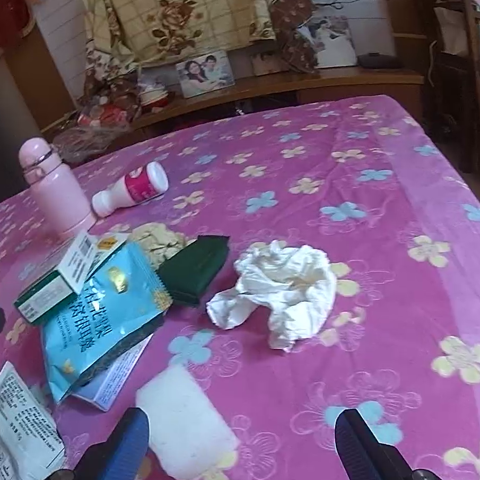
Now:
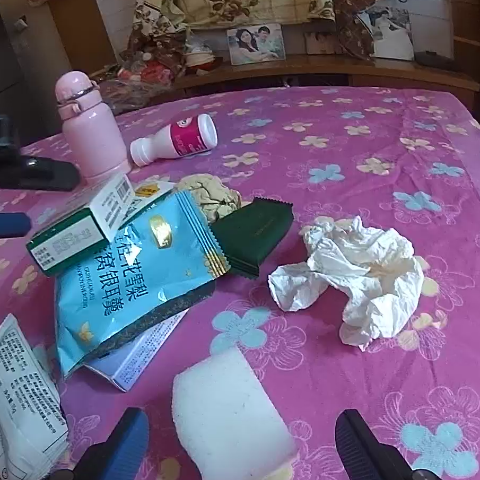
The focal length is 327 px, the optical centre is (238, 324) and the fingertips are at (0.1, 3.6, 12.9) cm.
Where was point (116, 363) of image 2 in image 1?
[95, 388]
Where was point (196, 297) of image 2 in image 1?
[152, 328]
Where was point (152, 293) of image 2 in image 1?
[115, 330]
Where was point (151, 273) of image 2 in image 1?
[114, 314]
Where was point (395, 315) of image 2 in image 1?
[311, 318]
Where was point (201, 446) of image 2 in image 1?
[159, 442]
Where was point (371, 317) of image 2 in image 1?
[285, 324]
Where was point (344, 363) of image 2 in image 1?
[273, 364]
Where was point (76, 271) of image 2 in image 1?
[56, 320]
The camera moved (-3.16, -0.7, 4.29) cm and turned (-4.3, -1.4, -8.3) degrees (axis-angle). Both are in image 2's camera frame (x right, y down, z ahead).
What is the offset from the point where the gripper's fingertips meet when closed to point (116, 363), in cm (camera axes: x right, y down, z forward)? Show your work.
Match in image 1: (95, 388)
Lens distortion: too large to triangulate
Depth ~ 17.3 cm
Right of the camera ~ -6.8 cm
Down from the camera ~ 2.2 cm
Offset = (right, down, depth) - fingertips = (-6.8, 2.2, 17.3) - (0.1, 3.6, 12.9) = (-6.9, -1.4, 4.4) cm
Between the fingers? no
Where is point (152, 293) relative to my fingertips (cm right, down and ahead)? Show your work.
Match in image 1: (115, 330)
Lens distortion: too large to triangulate
Depth ~ 17.3 cm
Right of the camera ~ -4.7 cm
Down from the camera ~ -1.7 cm
Offset = (right, down, depth) - fingertips = (-4.7, -1.7, 17.3) - (0.1, 3.6, 12.9) = (-4.8, -5.3, 4.4) cm
Between the fingers? no
